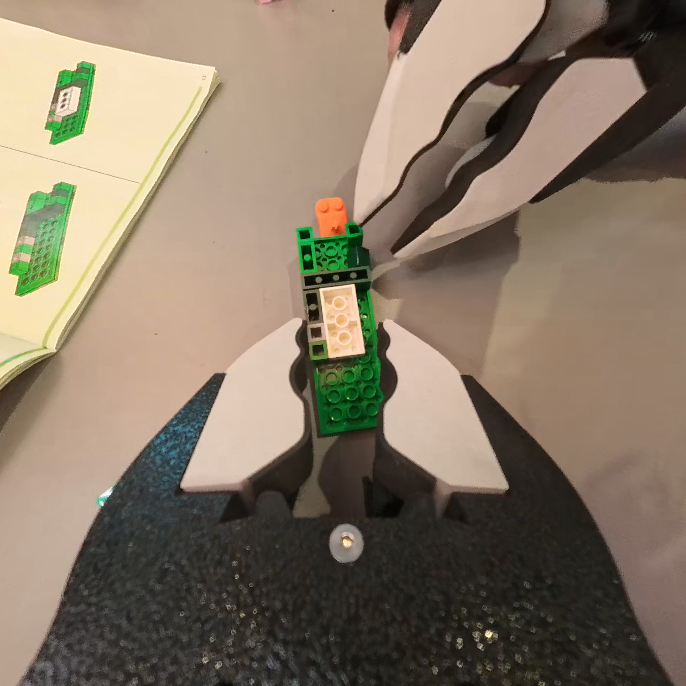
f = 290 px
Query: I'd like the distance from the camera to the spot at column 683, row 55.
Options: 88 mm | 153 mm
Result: 88 mm
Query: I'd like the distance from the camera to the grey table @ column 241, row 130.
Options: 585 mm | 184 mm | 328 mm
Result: 184 mm
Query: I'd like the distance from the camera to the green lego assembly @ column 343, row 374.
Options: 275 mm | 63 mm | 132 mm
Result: 132 mm
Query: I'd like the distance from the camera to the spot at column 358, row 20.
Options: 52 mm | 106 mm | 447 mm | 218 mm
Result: 218 mm
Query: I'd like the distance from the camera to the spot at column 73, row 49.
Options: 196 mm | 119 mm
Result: 196 mm
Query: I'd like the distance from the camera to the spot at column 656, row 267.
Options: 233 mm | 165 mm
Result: 165 mm
